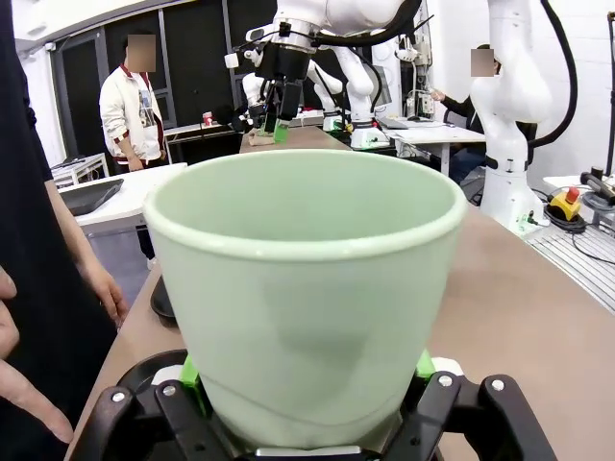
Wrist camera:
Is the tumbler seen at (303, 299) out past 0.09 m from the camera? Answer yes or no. No
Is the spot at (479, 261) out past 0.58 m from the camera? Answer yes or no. No
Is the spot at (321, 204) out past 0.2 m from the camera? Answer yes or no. No
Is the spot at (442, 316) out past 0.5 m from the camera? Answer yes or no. No
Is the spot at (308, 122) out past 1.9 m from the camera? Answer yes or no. Yes
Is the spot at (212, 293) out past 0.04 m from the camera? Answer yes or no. Yes
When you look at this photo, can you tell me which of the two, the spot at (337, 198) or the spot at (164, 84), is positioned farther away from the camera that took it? The spot at (164, 84)
